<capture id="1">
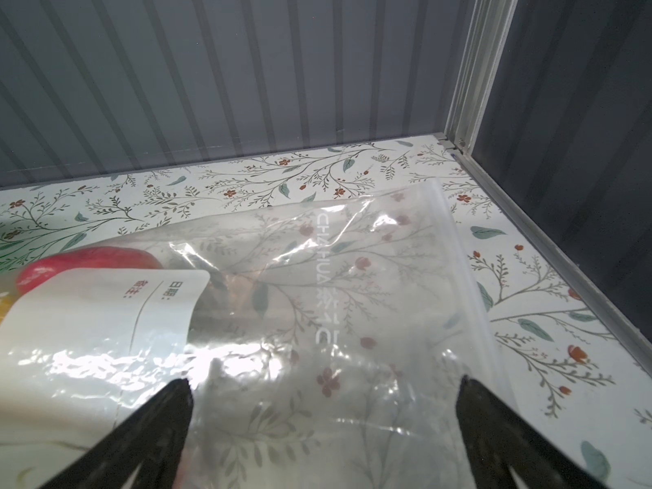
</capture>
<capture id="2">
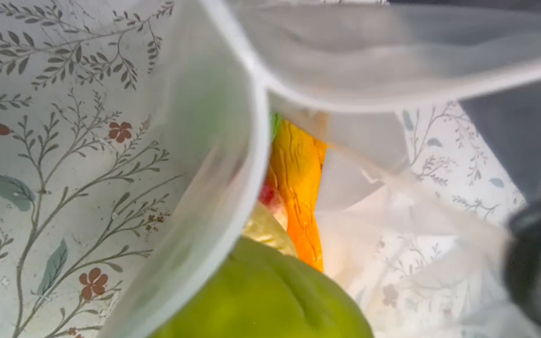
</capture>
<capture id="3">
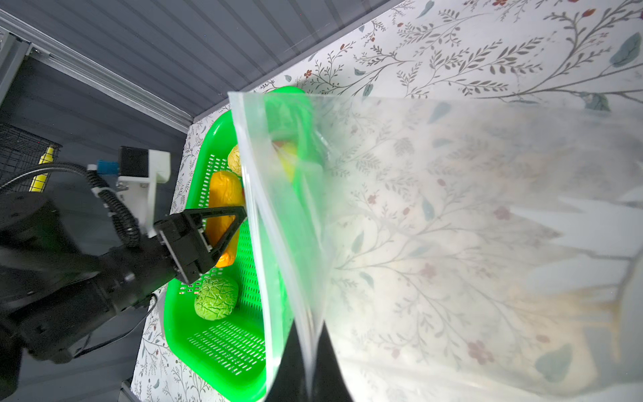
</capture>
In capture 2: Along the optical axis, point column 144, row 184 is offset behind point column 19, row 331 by 2.1 in.
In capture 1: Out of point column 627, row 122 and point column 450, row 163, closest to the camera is point column 627, row 122.
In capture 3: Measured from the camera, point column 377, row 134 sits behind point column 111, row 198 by 4.2 in.
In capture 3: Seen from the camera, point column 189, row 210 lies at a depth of 9.7 in.
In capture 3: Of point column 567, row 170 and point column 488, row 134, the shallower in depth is point column 567, row 170.
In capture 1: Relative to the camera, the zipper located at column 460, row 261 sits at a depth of 10.1 in.
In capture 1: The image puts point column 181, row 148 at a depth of 17.3 in.
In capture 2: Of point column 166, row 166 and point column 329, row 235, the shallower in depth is point column 166, row 166.
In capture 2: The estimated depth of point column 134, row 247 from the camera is 9.6 in.
